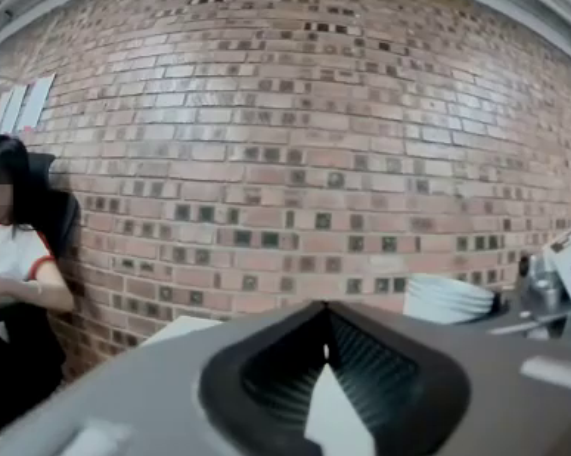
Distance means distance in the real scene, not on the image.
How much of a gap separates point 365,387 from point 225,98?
0.734 metres

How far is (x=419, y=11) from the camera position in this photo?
0.568m

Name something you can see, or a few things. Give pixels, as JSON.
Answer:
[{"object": "cups", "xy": [455, 298]}]

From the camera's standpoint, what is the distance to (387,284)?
57.5 cm

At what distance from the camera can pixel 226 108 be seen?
60.6cm

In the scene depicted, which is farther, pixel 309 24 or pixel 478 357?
pixel 309 24

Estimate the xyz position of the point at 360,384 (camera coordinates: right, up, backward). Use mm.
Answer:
(28, -65, -80)

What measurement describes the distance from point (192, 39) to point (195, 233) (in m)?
0.696

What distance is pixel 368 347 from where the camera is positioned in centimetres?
7.5

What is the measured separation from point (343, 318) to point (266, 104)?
0.654m

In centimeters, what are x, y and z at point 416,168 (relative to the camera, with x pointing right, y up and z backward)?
(38.8, 16.9, -57.2)

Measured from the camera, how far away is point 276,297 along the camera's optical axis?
593 mm

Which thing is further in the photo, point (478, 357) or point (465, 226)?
point (465, 226)

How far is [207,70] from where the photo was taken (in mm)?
612

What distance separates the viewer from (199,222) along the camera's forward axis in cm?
60.7

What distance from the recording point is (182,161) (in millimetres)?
612

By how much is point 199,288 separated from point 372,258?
477 mm

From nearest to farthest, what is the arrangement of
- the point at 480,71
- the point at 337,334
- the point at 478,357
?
1. the point at 478,357
2. the point at 337,334
3. the point at 480,71
